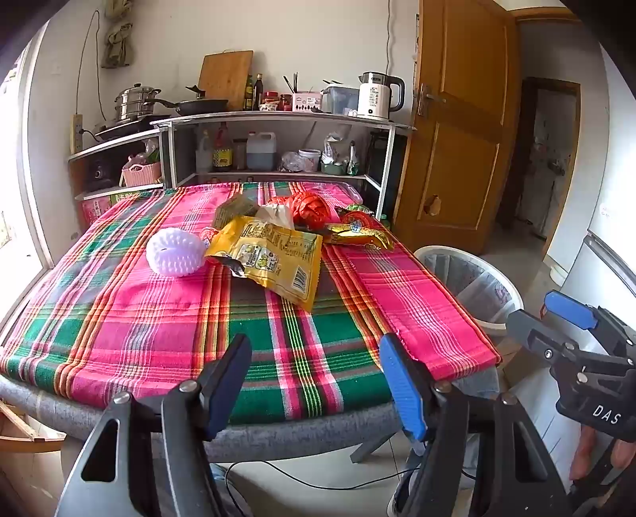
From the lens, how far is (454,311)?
24.3 centimetres

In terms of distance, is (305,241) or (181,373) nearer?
(181,373)

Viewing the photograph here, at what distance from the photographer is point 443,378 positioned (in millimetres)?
166

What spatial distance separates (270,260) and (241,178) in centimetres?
127.7

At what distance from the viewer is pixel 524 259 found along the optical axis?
5.334 feet

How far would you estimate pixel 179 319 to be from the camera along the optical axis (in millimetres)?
203

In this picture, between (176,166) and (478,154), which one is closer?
(176,166)

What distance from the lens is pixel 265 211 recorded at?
0.30 metres

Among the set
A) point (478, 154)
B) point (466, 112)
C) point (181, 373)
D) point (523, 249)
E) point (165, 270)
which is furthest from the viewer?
point (523, 249)

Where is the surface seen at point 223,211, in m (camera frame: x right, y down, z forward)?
(-0.108, -0.074, 0.272)

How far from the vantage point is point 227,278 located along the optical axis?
0.26 meters

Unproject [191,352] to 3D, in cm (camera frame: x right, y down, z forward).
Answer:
(-10.0, 6.5, 17.5)

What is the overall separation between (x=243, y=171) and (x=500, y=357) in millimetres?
1362

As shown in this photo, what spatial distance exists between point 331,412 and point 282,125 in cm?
147.4

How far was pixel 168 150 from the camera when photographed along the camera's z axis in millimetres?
869

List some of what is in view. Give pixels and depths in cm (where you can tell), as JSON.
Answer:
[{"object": "plaid cloth", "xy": [167, 317], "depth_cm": 20.2}, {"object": "yellow snack bag", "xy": [274, 258], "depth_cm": 23.0}, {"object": "orange crumpled wrapper", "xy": [312, 209], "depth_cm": 31.9}, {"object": "white foam net", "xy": [175, 252]}]

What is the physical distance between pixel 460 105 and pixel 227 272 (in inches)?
55.01

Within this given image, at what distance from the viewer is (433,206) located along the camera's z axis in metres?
1.24
